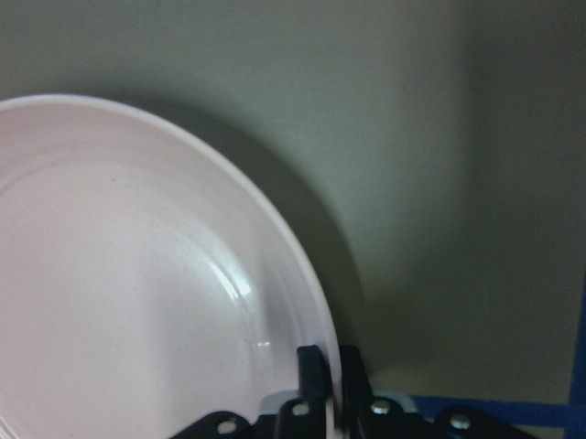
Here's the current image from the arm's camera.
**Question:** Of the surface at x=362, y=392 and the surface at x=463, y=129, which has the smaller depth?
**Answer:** The surface at x=362, y=392

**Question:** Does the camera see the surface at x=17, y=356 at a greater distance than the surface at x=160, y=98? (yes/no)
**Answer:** Yes

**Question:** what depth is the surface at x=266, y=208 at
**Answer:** ~14.5 cm

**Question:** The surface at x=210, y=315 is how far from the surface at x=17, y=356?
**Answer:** ~9.6 cm

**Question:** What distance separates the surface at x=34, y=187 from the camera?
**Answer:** ~16.4 cm

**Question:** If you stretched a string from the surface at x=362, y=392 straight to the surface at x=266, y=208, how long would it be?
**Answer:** ~6.5 cm

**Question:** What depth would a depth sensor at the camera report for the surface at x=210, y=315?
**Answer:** ~16.5 cm

